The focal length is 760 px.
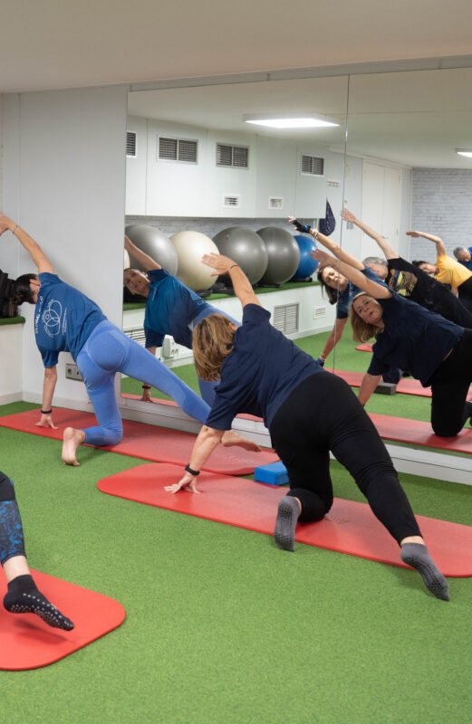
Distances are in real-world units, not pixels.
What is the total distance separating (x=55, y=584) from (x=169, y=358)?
2.21 m

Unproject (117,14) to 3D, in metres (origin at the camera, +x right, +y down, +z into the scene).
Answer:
(-0.49, -1.43, 3.13)

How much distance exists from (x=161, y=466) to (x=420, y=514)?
4.60ft

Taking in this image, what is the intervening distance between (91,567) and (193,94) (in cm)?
292

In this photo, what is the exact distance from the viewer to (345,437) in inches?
116

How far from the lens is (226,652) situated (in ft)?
7.80

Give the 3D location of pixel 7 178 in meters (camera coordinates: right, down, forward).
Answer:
(-1.63, -1.31, 5.42)

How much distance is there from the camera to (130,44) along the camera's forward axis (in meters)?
3.70

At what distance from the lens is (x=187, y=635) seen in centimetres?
247

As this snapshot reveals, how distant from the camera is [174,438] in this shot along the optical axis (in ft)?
15.6

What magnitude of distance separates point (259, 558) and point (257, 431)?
5.60 feet

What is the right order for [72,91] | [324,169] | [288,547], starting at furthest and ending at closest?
[72,91] → [324,169] → [288,547]

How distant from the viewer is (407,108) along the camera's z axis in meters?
3.96

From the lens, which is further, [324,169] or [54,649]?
[324,169]

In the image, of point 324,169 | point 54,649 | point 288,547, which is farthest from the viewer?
point 324,169

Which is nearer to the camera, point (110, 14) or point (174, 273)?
point (110, 14)

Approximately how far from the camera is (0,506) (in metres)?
2.46

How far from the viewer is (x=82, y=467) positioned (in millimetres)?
4168

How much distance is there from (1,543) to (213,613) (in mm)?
757

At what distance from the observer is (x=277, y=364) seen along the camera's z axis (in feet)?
10.2

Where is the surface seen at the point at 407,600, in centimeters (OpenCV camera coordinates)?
(62, 86, 275)

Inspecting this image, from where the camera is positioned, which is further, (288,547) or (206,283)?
(206,283)

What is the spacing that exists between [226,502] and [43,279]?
1.99 m
